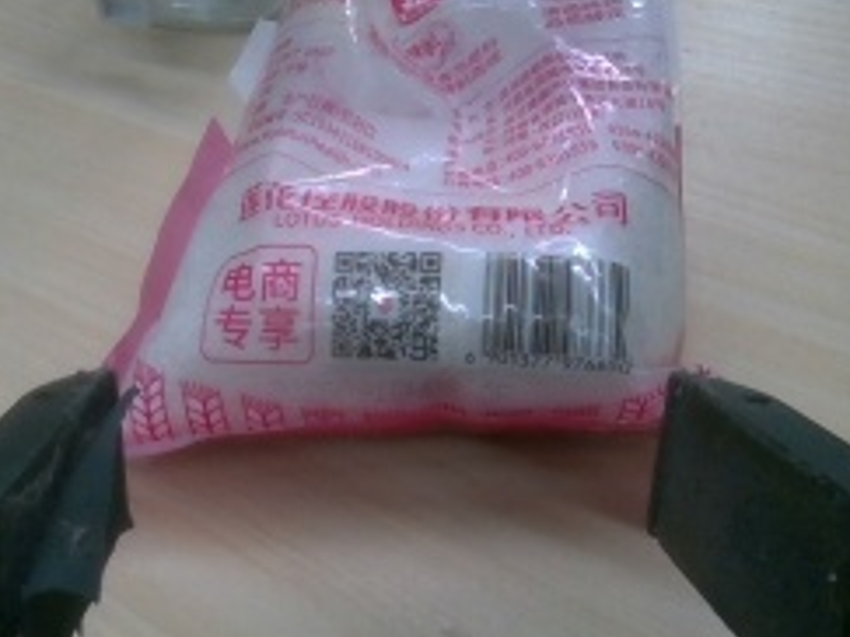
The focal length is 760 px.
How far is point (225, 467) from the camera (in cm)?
18.0
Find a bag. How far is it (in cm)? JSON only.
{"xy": [452, 166], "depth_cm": 17.5}
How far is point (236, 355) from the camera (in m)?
0.156
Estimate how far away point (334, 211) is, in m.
0.156
